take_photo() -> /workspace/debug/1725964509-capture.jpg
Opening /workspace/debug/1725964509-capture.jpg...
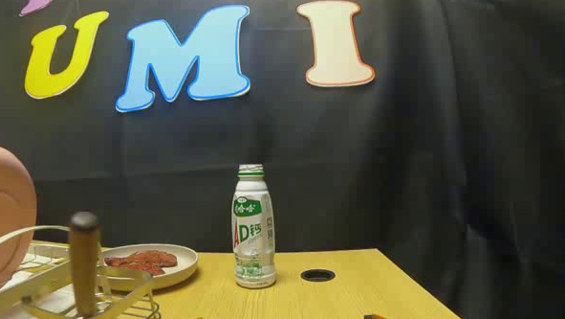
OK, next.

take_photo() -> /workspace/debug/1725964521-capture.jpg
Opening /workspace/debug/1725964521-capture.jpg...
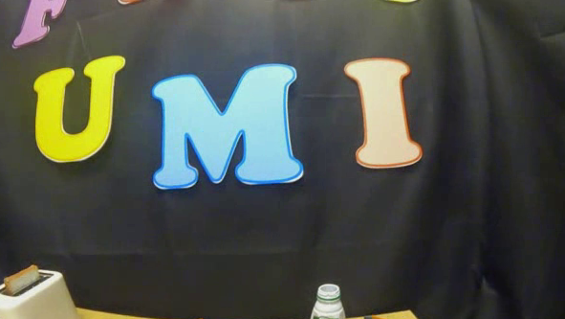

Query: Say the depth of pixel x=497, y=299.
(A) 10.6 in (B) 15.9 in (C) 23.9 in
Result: C
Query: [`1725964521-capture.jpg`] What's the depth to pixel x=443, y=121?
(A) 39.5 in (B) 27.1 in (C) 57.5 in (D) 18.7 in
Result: B
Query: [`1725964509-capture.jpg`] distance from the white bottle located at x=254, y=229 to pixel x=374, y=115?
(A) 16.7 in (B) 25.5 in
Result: A
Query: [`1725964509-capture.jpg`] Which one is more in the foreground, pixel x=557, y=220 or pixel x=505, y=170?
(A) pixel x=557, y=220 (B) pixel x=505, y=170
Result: A
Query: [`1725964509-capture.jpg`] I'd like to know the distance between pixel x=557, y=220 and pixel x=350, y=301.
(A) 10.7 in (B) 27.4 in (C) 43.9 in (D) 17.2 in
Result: D
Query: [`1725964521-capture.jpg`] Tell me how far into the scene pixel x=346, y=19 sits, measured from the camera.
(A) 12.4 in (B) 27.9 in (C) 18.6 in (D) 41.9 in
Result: B
